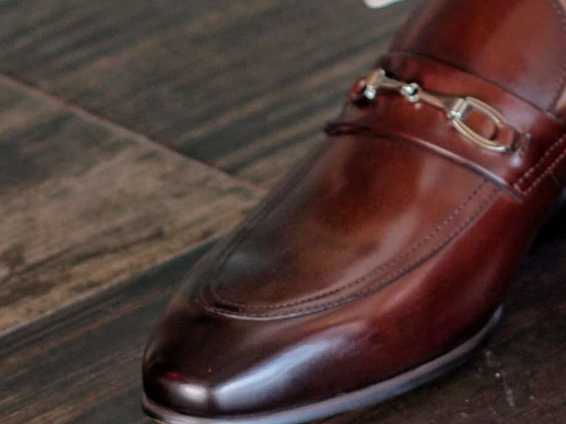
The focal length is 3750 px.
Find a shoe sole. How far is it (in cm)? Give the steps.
Location: (334, 402)
Edges: (152, 419), (499, 323)
Apparent span = √((499 - 152)² + (419 - 323)²) = 360 px
Real span ≈ 12.5 cm
Depth = focal length · real span / apparent span = 3750 · 12.5 / 360 = 130.2 cm
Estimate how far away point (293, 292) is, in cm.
130.3
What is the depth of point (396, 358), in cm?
130.8
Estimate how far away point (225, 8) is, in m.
1.610
